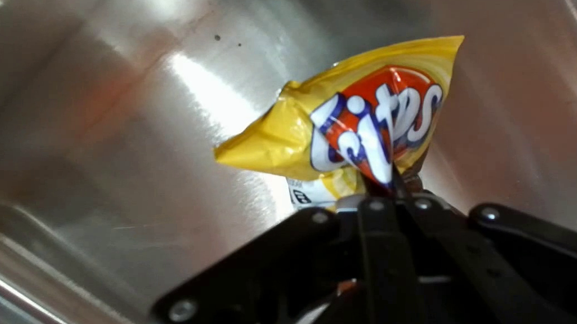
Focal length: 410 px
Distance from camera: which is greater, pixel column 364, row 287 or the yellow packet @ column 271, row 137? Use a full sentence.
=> Out of pixel column 364, row 287 and the yellow packet @ column 271, row 137, the one further from the camera is the yellow packet @ column 271, row 137.
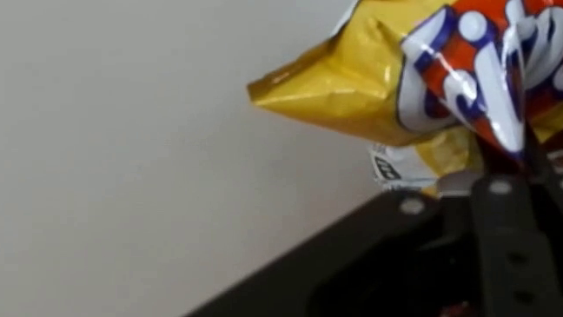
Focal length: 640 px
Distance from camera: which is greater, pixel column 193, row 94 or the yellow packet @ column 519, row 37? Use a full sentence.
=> Out of pixel column 193, row 94 and the yellow packet @ column 519, row 37, the one further from the camera is pixel column 193, row 94.
